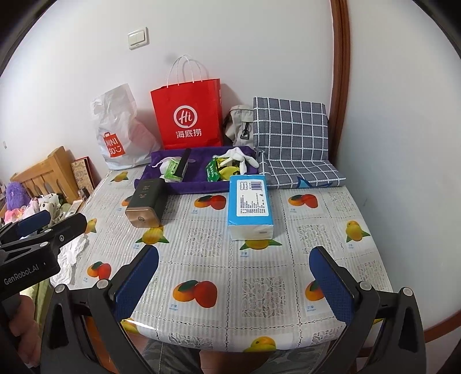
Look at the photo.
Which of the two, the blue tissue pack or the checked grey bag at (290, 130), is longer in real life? checked grey bag
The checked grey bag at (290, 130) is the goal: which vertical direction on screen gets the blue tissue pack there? up
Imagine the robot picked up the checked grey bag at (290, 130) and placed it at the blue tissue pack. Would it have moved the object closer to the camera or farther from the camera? closer
